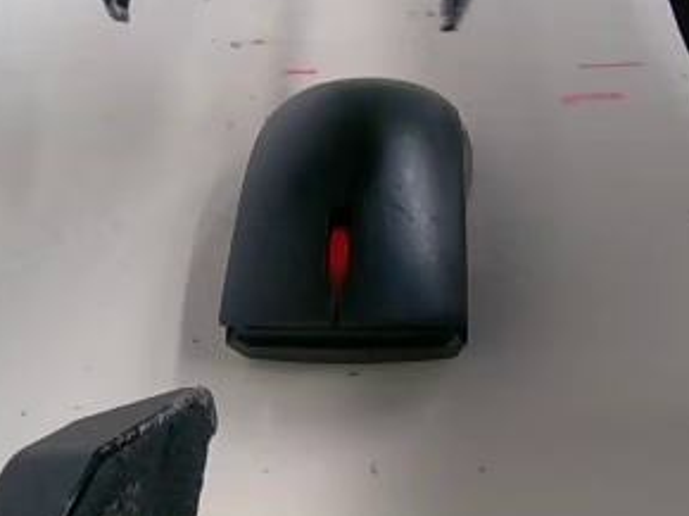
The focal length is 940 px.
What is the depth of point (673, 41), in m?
0.321
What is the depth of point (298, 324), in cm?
21.3
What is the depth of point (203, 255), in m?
0.253
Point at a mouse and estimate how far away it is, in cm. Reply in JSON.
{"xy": [348, 250], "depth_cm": 21.9}
